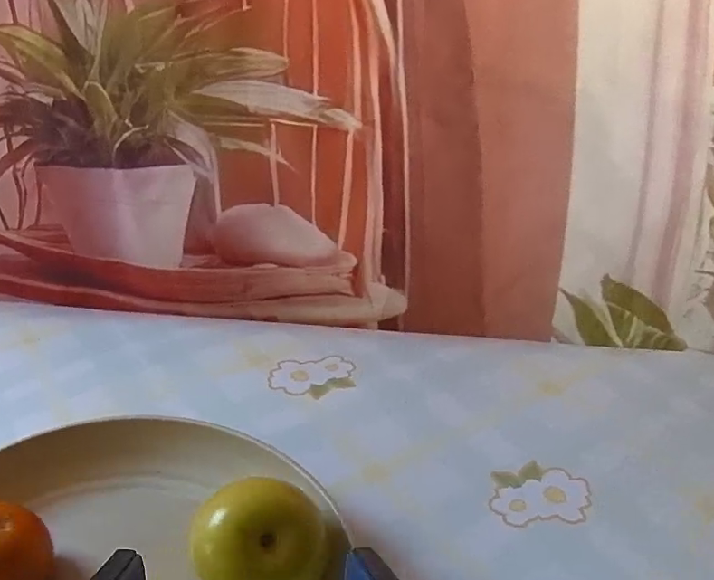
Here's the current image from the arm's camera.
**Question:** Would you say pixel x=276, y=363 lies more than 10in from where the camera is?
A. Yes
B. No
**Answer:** A.

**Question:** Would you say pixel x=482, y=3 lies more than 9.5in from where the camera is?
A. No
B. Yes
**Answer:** B.

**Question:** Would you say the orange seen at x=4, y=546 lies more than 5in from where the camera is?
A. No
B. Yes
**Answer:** B.

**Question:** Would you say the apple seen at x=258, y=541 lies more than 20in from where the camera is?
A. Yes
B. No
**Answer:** B.

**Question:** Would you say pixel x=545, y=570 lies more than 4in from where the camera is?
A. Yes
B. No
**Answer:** A.

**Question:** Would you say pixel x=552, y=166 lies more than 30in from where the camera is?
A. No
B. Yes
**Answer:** A.

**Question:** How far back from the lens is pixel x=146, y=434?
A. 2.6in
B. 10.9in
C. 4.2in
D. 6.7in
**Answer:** B.

